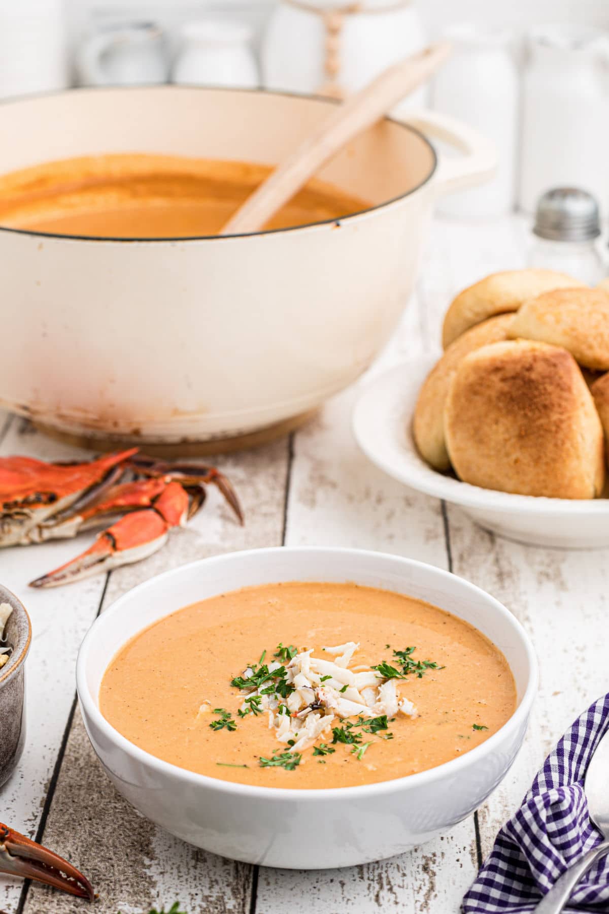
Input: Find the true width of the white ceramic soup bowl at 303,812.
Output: 141 mm.
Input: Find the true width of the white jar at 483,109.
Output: 64 mm.
